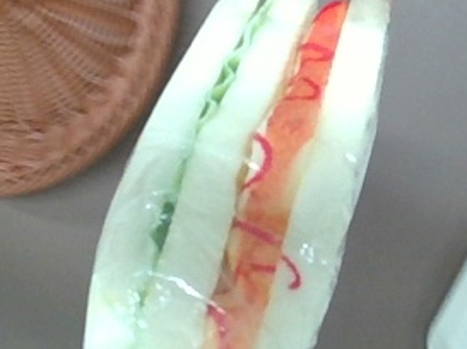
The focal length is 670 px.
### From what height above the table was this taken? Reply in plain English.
The camera is at 48.2 centimetres.

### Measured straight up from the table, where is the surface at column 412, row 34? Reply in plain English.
Its height is 0.0 centimetres.

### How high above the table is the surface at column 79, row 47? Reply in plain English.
Its height is 1.6 centimetres.

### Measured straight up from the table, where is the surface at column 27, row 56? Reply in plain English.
It's 1.6 centimetres up.

